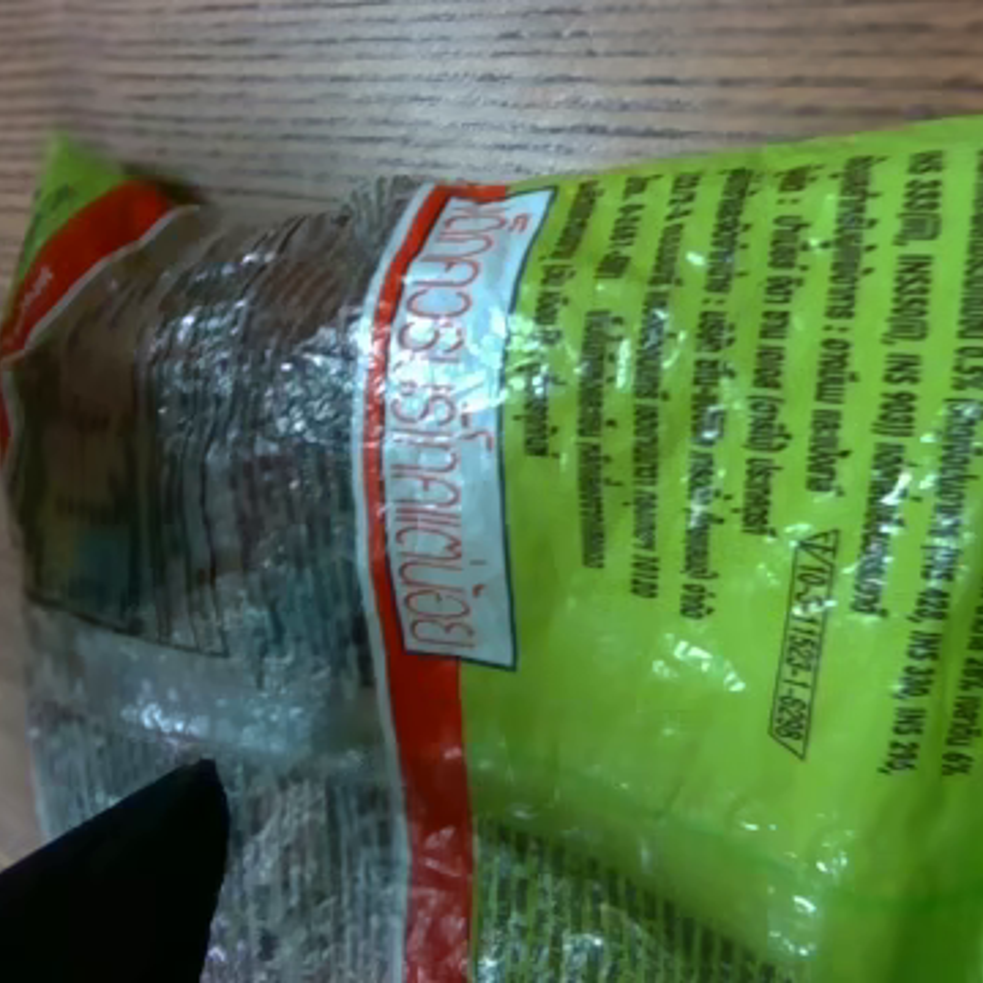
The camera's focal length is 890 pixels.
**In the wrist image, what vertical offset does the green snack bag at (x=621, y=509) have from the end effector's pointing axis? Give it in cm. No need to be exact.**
4 cm up

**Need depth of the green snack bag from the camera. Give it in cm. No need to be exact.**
8 cm

